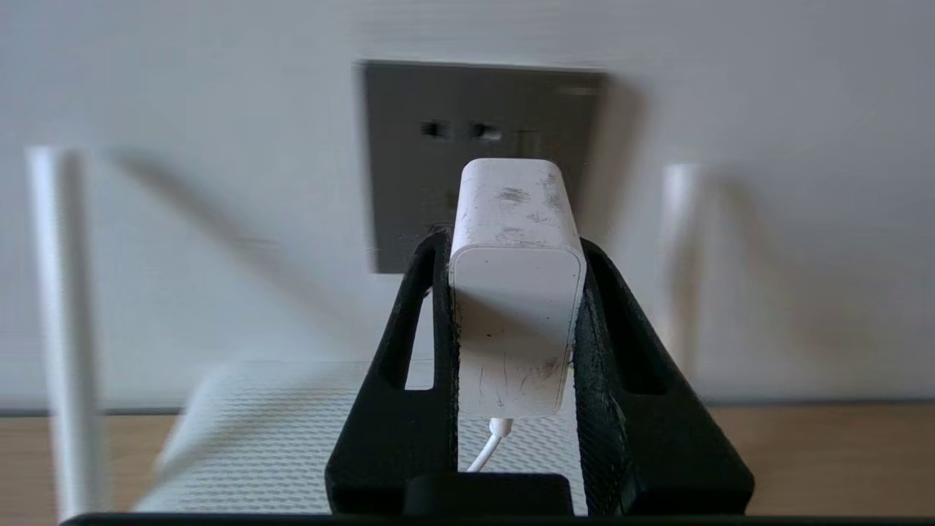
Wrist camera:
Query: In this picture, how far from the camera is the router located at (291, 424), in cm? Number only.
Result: 21.3
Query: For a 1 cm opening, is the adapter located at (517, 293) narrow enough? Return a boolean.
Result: false
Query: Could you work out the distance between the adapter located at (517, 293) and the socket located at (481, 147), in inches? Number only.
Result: 3.8
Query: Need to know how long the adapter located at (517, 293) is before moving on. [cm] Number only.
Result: 7.1
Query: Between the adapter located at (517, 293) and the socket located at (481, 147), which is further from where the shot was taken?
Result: socket
